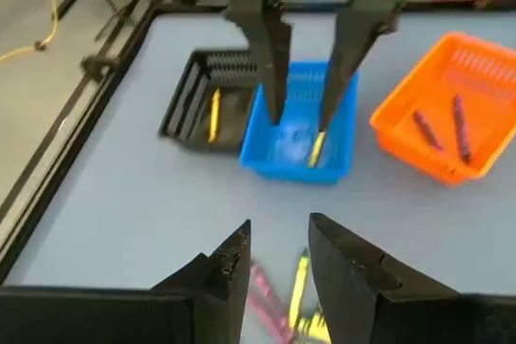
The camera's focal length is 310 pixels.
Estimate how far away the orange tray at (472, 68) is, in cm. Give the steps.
Physical span ≈ 15.6 cm
Edges: (413, 165), (502, 47)
Apparent span = √((502 − 413)² + (165 − 47)²) = 148 px
Depth = focal length × physical span / apparent span = 310 × 15.6 / 148 = 32.7 cm
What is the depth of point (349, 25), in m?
0.167
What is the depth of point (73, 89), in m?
1.877
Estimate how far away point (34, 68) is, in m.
2.075
